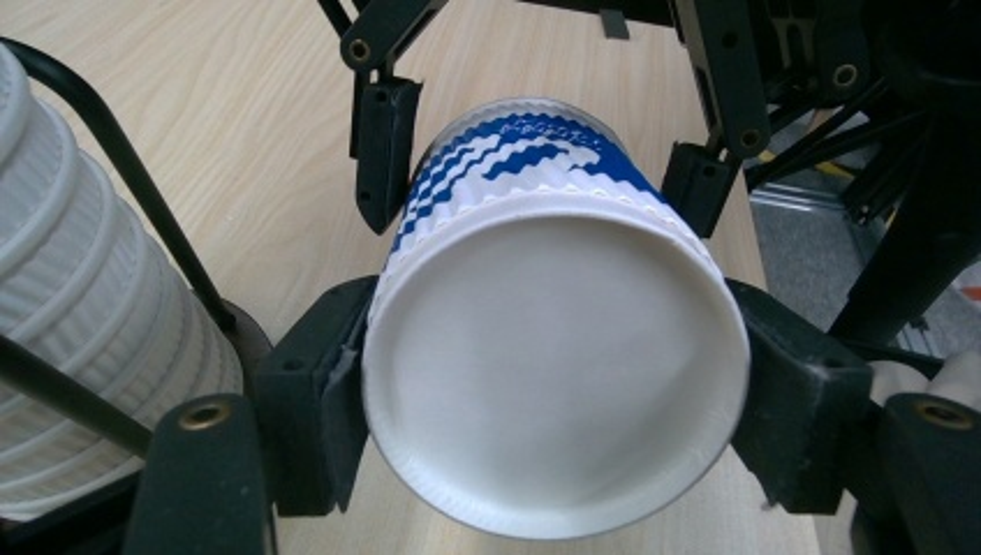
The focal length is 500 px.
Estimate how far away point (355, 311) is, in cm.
8.6
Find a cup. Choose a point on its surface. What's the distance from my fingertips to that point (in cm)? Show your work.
Where the fingertips would meet: at (537, 306), depth ≈ 11.2 cm
Cup: at (556, 348), depth ≈ 7.8 cm
Ahead = object depth − fingertip depth = 7.8 − 11.2 = -3.4 cm
Right of the fingertips ≈ 0.0 cm
Down from the fingertips ≈ 0.4 cm
Total distance = √(ahead² + right² + down²) = √((-3.4)² + 0.0² + 0.4²) = 3.4 cm
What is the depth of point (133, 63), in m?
0.33
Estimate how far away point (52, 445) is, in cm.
11.7
